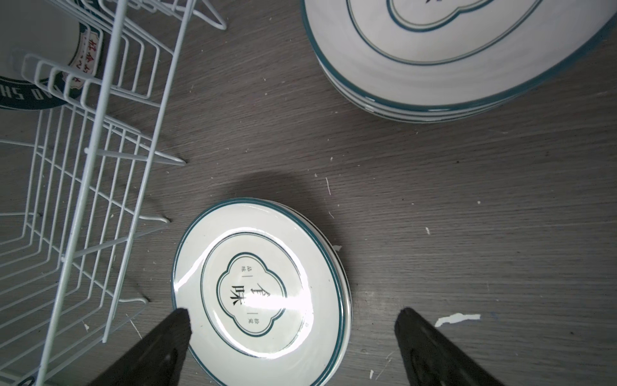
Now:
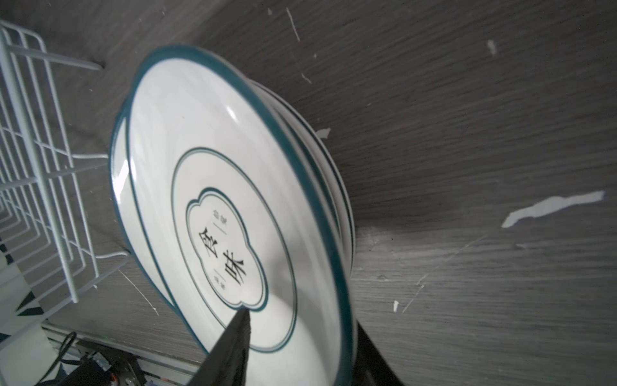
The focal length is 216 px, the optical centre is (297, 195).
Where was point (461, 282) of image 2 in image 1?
hidden
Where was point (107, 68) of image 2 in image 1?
[189, 164]
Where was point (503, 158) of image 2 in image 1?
[434, 286]
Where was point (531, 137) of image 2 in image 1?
[446, 278]
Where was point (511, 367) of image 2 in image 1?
out of view
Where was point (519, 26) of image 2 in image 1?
[439, 225]
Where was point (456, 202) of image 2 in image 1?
[411, 306]
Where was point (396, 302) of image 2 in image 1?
[372, 371]
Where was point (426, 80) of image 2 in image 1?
[397, 236]
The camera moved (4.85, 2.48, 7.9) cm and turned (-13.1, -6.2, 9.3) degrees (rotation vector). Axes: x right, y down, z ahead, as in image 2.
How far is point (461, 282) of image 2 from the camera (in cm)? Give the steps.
Same point in image 1: hidden, so can't triangulate
Estimated depth ≈ 12.1 cm
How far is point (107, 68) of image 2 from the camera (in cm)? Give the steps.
Same point in image 1: (189, 164)
Lens distortion: small, but non-square pixels can throw off triangulation
Estimated depth ≈ 18.0 cm
